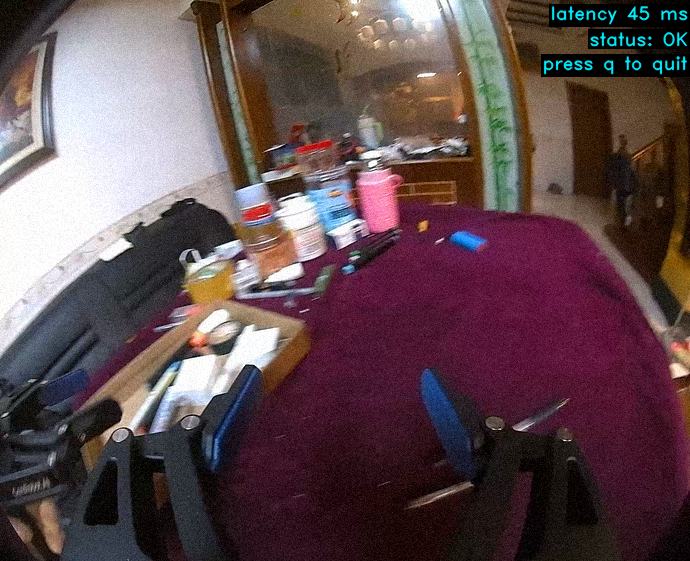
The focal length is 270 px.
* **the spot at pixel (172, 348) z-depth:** 33.7 centimetres
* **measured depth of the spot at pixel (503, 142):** 95.3 centimetres
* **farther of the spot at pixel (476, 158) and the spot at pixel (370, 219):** the spot at pixel (476, 158)
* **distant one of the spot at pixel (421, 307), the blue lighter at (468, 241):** the blue lighter at (468, 241)
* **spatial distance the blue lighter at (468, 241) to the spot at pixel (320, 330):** 32.4 centimetres
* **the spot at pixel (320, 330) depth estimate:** 34.2 centimetres
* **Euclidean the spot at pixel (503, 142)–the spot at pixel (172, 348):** 147.9 centimetres
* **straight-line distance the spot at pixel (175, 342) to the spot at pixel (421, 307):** 36.2 centimetres
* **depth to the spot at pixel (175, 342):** 34.1 centimetres
